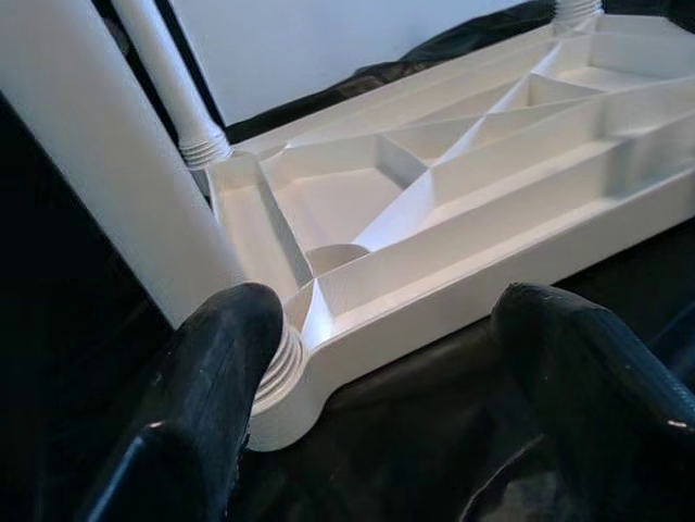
In terms of distance to the camera, which is greater: the spot at pixel (218, 91) or the spot at pixel (134, 164)?
spot at pixel (218, 91)
In this picture, how far from the camera is the spot at pixel (418, 345) (m)? Round it. Number only.
0.21
The spot at pixel (258, 484): more than 0.095 m from the lens or not? Return a boolean.
true
The spot at pixel (127, 230) — depth (m)? Round it. Number only.
0.15
